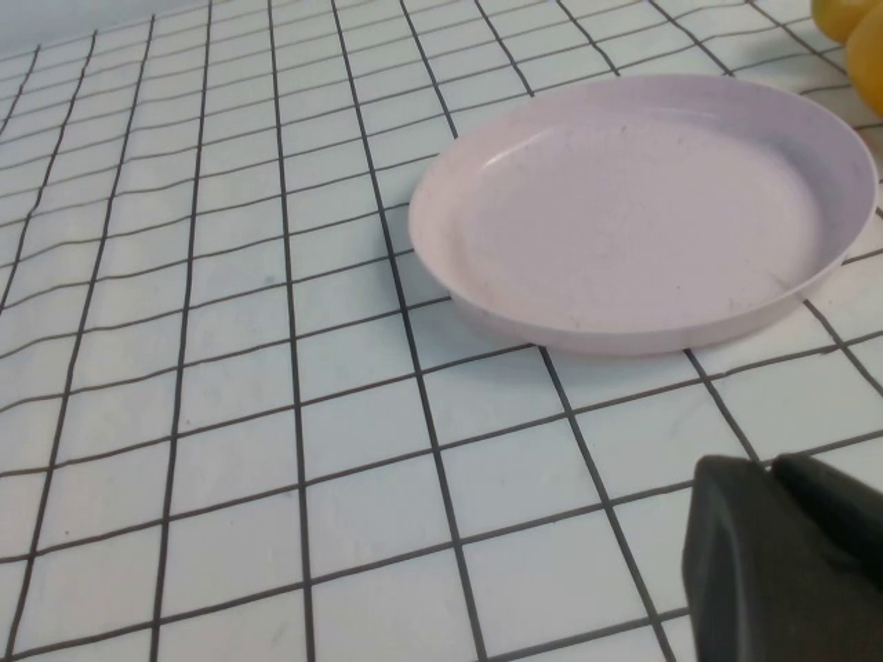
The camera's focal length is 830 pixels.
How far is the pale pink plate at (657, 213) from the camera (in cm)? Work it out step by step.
True span ≈ 18.1 cm
Edge pixels: (410, 215), (869, 215)
Apparent span = 869 - 410 = 459 px
Distance from the camera = focal length * true span / apparent span = 830 * 18.1 / 459 = 32.7 cm
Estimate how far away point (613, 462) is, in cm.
27.4
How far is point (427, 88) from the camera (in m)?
0.499
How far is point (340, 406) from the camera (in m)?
0.319
